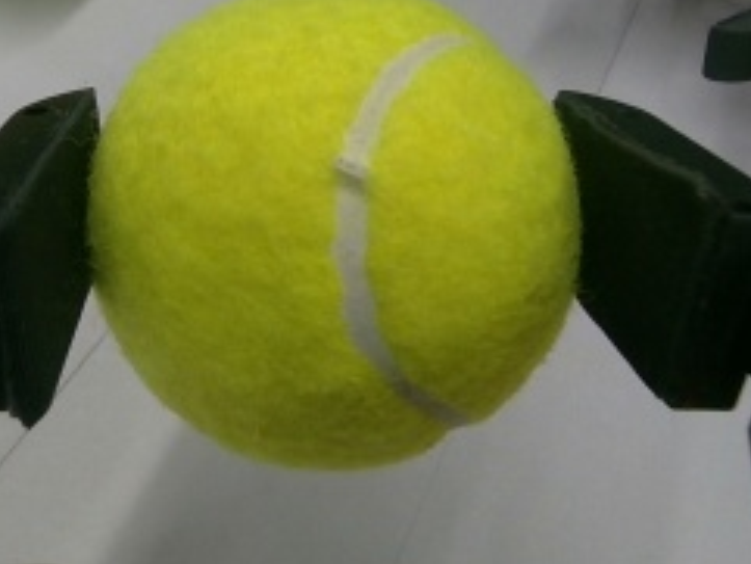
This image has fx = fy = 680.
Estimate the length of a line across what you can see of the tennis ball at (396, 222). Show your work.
True size ≈ 6.5 cm
Edge pixels: (91, 222), (578, 222)
Apparent size = 578 - 91 = 487 px
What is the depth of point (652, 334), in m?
0.09
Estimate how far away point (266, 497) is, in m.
0.17
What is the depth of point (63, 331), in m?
0.09
